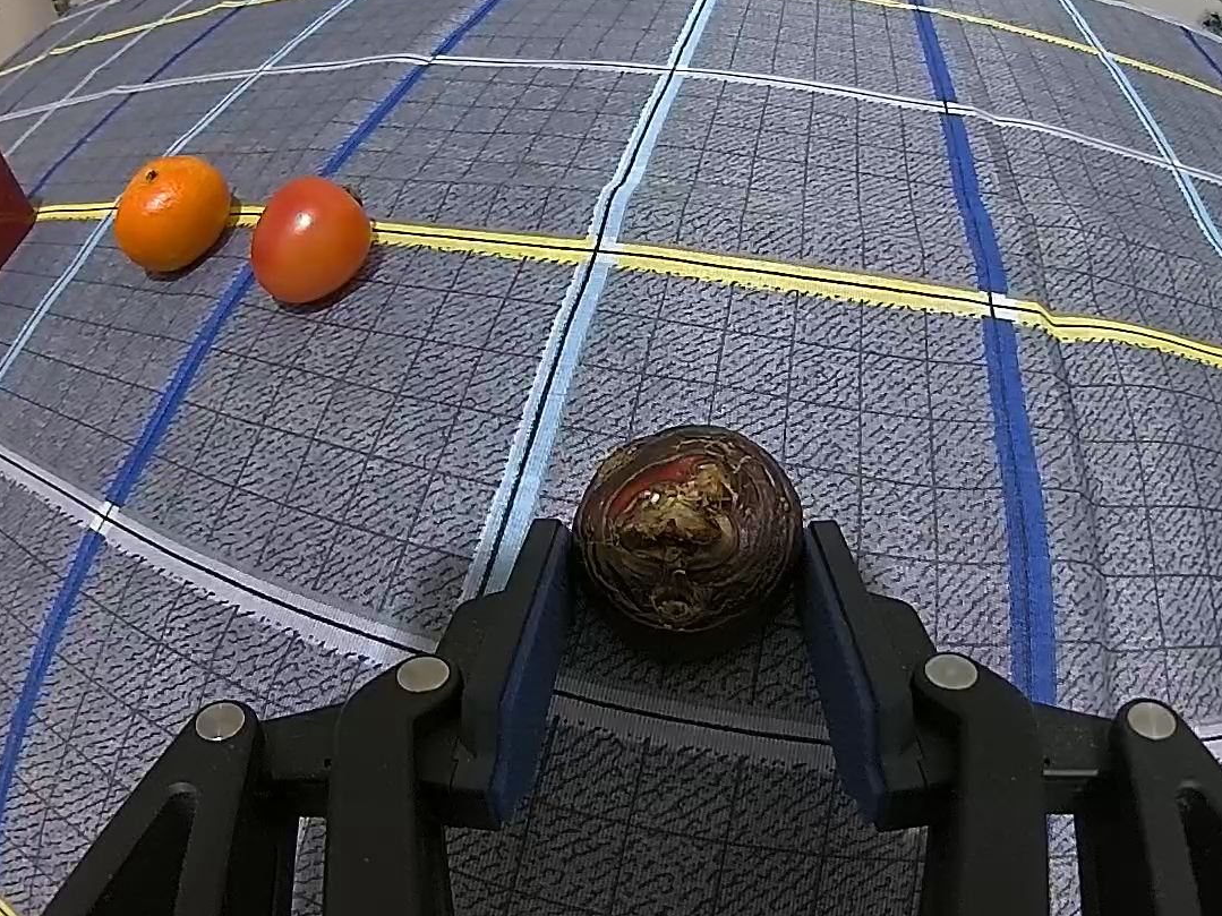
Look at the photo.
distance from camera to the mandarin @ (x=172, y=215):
163 mm.
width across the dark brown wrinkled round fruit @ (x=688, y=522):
36 mm.
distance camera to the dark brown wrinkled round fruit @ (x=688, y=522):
102 mm.
